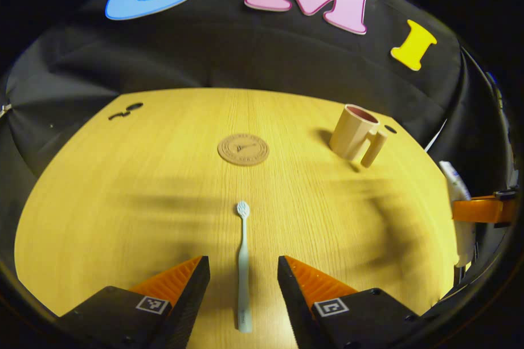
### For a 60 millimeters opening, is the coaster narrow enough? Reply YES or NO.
NO

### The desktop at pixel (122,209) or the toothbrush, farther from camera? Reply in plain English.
The more distant is the desktop.

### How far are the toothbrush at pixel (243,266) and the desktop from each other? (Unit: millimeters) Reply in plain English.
177 millimeters

